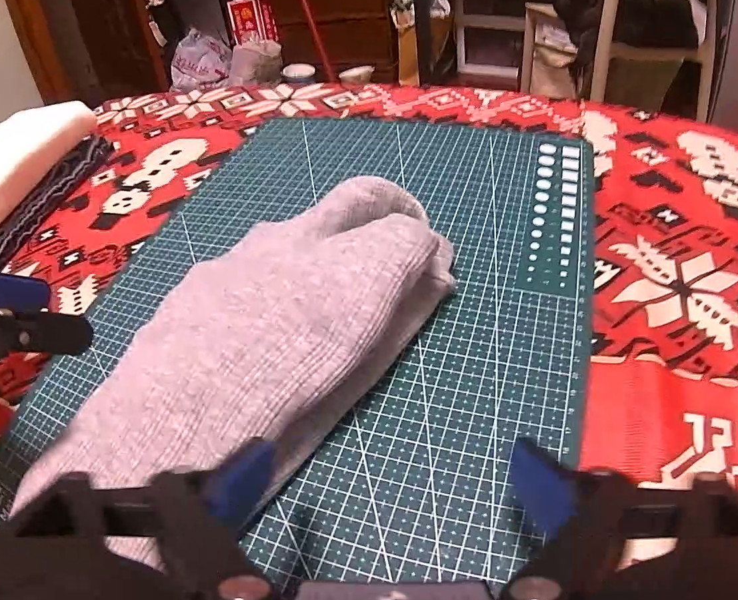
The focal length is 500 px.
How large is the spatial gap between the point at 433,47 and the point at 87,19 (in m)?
2.09

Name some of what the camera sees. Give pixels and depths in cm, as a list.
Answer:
- grey knit garment (283, 327): 20.5 cm
- green cutting mat (477, 354): 23.3 cm

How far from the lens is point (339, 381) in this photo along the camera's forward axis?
0.650 feet

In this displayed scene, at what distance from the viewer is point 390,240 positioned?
0.740ft

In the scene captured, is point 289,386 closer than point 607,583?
No

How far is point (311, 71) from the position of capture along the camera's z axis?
1.72 m

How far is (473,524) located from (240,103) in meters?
0.49

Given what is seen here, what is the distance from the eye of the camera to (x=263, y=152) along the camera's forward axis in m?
0.41

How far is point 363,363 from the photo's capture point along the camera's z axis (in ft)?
0.70

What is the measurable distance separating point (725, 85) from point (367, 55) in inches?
48.24

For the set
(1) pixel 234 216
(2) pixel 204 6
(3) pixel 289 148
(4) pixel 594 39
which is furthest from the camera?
(2) pixel 204 6

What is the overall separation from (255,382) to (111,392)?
2.89 inches

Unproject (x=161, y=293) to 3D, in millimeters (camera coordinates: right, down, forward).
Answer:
(-132, -5, 296)

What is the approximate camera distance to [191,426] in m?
0.18

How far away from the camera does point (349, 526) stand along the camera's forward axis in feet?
0.59

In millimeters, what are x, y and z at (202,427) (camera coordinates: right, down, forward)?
(-64, 48, 177)

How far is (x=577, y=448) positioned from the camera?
0.19 m

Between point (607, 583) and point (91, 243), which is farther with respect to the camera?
point (91, 243)
